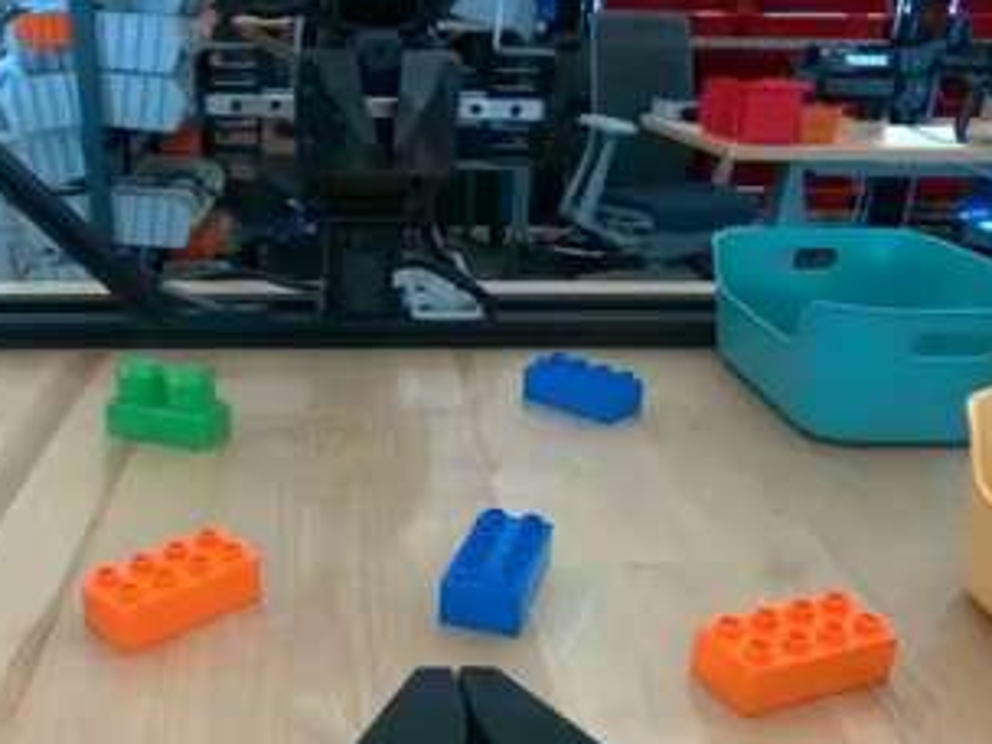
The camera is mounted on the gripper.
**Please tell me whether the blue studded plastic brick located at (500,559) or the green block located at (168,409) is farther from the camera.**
green block

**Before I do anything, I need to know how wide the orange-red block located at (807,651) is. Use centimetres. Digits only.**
3.6

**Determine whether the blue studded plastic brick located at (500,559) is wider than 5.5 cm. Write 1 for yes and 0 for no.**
0

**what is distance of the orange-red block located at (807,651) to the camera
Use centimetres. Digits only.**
35.9

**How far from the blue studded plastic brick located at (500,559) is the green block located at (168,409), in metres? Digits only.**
0.224

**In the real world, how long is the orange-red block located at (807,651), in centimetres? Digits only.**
7.0

